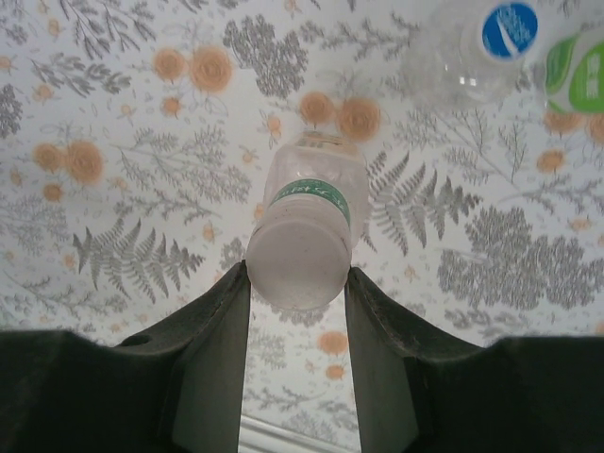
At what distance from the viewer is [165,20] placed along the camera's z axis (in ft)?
1.121

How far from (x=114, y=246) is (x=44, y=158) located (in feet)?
0.392

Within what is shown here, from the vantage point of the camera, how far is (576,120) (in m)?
0.318

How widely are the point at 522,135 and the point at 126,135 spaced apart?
1.244 ft

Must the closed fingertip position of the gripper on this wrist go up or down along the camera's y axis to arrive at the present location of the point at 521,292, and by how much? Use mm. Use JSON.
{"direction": "down", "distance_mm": 48}

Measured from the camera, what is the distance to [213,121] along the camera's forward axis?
0.362 m

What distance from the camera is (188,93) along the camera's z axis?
1.174 feet

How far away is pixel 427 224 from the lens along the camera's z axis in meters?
0.361

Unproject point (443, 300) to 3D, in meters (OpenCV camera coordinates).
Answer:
(0.143, 0.078, 0.381)

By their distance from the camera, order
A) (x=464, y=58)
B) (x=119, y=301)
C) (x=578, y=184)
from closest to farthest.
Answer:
(x=464, y=58) < (x=578, y=184) < (x=119, y=301)

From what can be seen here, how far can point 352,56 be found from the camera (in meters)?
0.329

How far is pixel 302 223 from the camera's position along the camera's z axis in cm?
13.7

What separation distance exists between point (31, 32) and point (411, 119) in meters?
0.379

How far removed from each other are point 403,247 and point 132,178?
290mm

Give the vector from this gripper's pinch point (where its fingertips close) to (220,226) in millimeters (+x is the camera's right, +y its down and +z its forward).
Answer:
(-86, -18, 242)

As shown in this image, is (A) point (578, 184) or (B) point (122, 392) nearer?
(B) point (122, 392)

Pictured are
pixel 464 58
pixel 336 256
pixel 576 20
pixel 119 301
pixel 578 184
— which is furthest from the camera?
pixel 119 301

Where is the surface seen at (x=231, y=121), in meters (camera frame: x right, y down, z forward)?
(-0.070, -0.101, 0.360)

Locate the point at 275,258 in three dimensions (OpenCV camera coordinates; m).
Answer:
(-0.011, 0.012, 0.140)

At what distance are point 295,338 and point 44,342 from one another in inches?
15.79

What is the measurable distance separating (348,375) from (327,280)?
12.65 inches

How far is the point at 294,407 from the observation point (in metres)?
0.445

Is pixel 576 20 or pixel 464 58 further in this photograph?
pixel 576 20

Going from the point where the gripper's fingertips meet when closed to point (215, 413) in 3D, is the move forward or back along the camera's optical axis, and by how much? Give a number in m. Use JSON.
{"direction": "back", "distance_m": 0.070}

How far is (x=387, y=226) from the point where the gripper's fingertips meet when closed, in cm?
23.4

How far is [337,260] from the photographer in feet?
0.457

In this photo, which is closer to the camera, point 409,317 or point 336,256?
point 409,317
